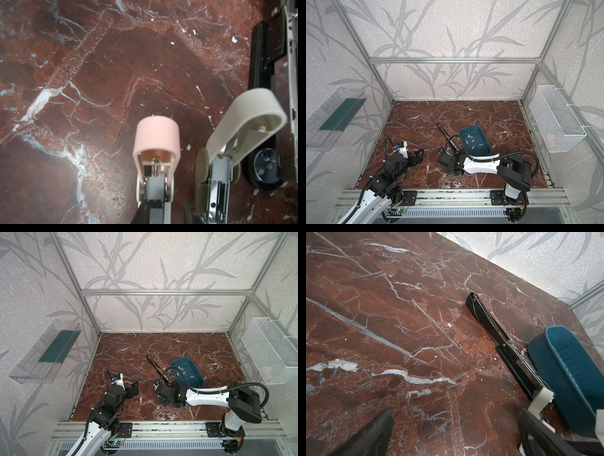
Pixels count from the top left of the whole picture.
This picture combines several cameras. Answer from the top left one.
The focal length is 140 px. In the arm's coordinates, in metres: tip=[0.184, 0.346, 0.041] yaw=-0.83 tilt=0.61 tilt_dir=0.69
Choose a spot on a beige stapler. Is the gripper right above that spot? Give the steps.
Beige stapler: pixel (251, 112)
Spot straight below the gripper: (162, 198)
Offset right in the image ≈ 0.042 m
Offset up in the image ≈ 0.051 m
Image right, in the arm's axes = (cos(yaw), sin(yaw)) = (cos(-0.83), sin(-0.83)) = (0.675, -0.738)
Image up, in the arm's axes = (-sin(yaw), cos(yaw)) = (0.738, 0.675)
Move = offset right × image right + offset up × image up = 0.042 × (0.675, -0.738) + 0.051 × (0.738, 0.675) = (0.066, 0.003) m
Goal = tip + move = (0.184, 0.346) + (0.066, 0.003) = (0.250, 0.349) m
Length of the move = √(0.066² + 0.003²) = 0.066 m
Lined up (within 0.02 m)? 0.066 ≥ 0.02, so no
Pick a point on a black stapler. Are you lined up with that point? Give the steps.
Black stapler: pixel (267, 43)
Spot straight below the gripper: (162, 198)
Offset right in the image ≈ 0.100 m
Offset up in the image ≈ 0.125 m
Image right, in the arm's axes = (cos(yaw), sin(yaw)) = (cos(-0.83), sin(-0.83)) = (0.675, -0.738)
Image up, in the arm's axes = (-sin(yaw), cos(yaw)) = (0.738, 0.675)
Move = offset right × image right + offset up × image up = 0.100 × (0.675, -0.738) + 0.125 × (0.738, 0.675) = (0.160, 0.011) m
Goal = tip + move = (0.184, 0.346) + (0.160, 0.011) = (0.344, 0.357) m
Length of the move = √(0.160² + 0.011²) = 0.160 m
Lined up (within 0.02 m)? 0.160 ≥ 0.02, so no
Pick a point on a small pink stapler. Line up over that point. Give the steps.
Small pink stapler: pixel (157, 138)
Spot straight below the gripper: (162, 198)
Offset right in the image ≈ -0.003 m
Offset up in the image ≈ 0.039 m
Image right, in the arm's axes = (cos(yaw), sin(yaw)) = (cos(-0.83), sin(-0.83)) = (0.675, -0.738)
Image up, in the arm's axes = (-sin(yaw), cos(yaw)) = (0.738, 0.675)
Move = offset right × image right + offset up × image up = -0.003 × (0.675, -0.738) + 0.039 × (0.738, 0.675) = (0.027, 0.029) m
Goal = tip + move = (0.184, 0.346) + (0.027, 0.029) = (0.211, 0.375) m
Length of the move = √(0.027² + 0.029²) = 0.040 m
Lined up before the move (within 0.02 m)? 0.040 ≥ 0.02, so no
